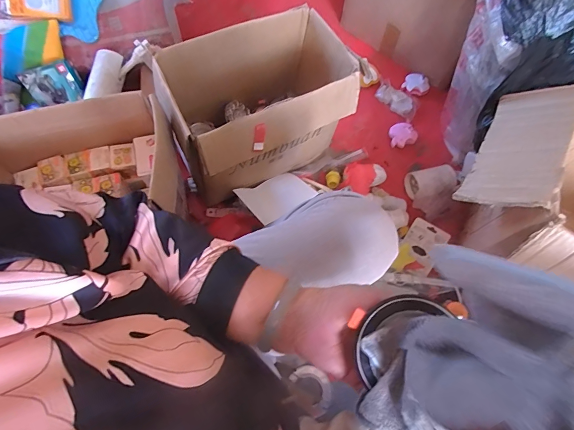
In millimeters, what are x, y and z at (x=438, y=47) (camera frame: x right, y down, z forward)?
(423, -469, 993)

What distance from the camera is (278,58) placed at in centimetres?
80.9

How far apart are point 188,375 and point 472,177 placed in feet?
2.091

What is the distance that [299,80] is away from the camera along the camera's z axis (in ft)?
2.973

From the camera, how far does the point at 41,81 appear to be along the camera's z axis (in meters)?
0.886

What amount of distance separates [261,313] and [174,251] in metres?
0.096

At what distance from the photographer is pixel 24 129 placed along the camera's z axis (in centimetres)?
61.6

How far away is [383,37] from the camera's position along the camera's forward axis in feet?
3.506

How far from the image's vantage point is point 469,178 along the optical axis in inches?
27.12

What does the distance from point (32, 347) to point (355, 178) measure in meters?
0.797

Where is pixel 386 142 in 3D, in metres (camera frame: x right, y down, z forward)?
(0.279, -0.205, 1.007)

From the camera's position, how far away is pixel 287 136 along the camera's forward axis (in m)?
0.716

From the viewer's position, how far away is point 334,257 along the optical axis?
428mm

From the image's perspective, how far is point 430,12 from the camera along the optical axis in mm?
919

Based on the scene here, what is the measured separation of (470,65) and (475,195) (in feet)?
1.084

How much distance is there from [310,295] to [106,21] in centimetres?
94.6

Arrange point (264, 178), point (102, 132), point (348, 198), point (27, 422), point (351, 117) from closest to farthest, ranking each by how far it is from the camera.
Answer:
1. point (27, 422)
2. point (348, 198)
3. point (102, 132)
4. point (264, 178)
5. point (351, 117)

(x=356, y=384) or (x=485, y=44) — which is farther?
(x=485, y=44)

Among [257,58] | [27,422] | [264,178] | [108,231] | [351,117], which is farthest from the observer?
[351,117]

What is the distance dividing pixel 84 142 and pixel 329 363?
65.2 cm

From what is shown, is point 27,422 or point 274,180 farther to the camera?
point 274,180

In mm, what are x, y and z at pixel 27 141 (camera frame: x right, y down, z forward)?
(-485, -138, 646)

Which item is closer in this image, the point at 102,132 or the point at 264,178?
the point at 102,132
